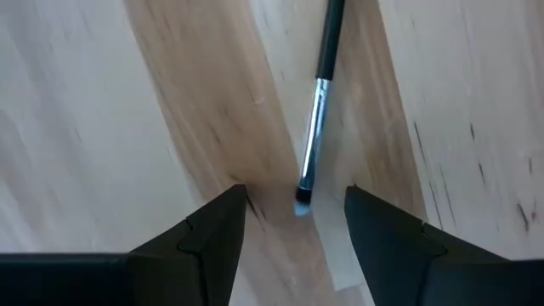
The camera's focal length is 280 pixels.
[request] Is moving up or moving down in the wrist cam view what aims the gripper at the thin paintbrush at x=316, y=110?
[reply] up
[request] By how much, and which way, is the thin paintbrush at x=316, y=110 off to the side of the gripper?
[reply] right 6 mm
